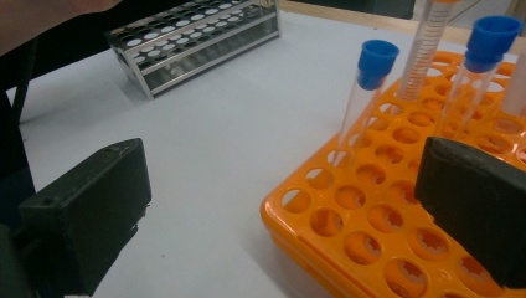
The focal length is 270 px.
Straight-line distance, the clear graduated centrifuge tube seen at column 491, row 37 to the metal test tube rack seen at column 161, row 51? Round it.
36 cm
